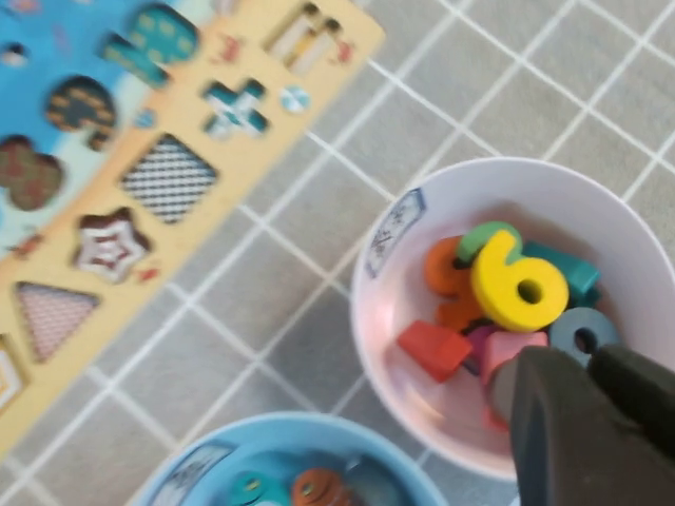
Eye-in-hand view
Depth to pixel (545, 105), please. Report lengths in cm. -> 31.1 cm, roughly.
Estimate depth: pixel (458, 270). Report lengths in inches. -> I'd say 10.4 in.
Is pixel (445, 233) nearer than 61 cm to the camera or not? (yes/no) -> Yes
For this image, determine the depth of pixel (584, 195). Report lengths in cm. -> Pixel (584, 195) sits about 23.9 cm away.
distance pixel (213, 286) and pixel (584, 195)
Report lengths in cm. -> The distance is about 15.6 cm.
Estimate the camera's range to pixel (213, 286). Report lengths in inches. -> Looks like 11.1 in.
